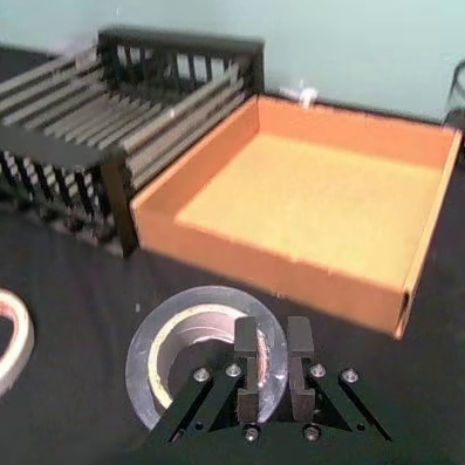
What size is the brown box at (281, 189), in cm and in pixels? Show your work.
True span ≈ 19.9 cm
Endpoints: (180, 159), (430, 235)
Span in pixels = √((430 - 180)² + (235 - 159)²) = 261 px
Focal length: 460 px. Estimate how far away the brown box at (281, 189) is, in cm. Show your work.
Depth = focal length × true span / span in pixels = 460 × 19.9 / 261 = 35.1 cm
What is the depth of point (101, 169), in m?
0.296
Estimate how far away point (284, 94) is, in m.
0.583
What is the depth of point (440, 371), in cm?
25.5
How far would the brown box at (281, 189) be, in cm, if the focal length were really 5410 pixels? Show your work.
Depth = focal length × true span / span in pixels = 5410 × 19.9 / 261 = 412.5 cm
